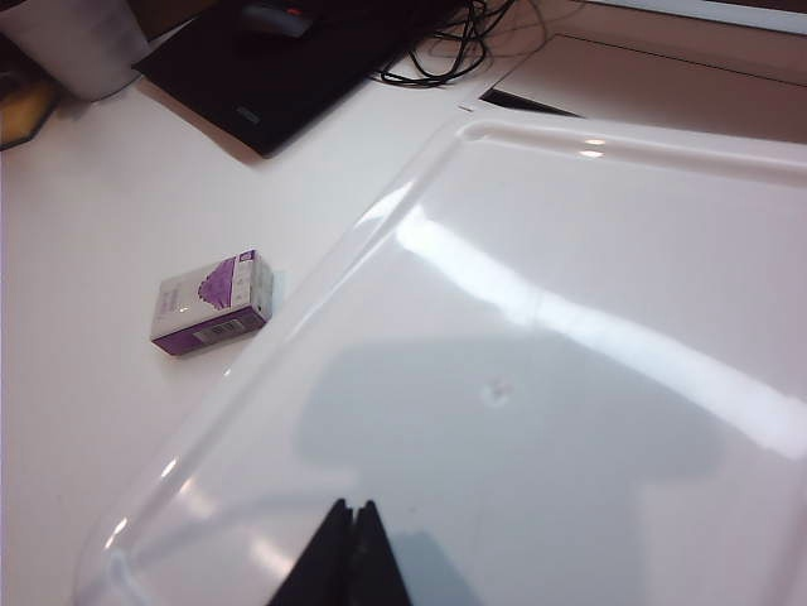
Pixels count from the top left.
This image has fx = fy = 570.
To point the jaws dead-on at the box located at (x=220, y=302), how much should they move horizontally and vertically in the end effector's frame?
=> 12.1 cm left, 11.5 cm down.
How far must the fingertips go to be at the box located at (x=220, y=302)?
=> 30.4 cm.
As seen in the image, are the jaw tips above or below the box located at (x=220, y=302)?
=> Below.
